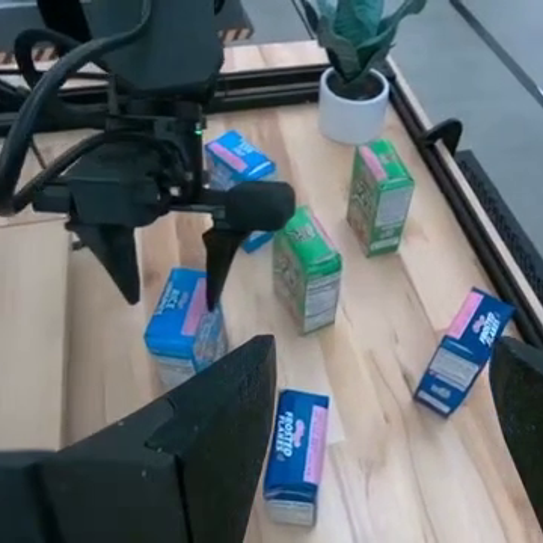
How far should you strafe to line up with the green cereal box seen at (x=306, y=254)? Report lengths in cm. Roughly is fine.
left: 4

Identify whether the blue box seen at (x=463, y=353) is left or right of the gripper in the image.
right

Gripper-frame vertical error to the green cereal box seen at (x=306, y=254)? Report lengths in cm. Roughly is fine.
down: 8

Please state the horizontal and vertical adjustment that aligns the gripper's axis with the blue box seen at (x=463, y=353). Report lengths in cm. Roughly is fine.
right: 9, down: 15

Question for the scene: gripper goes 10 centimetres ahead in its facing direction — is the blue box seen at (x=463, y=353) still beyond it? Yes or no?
yes

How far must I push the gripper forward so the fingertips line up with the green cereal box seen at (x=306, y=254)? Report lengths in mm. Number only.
332

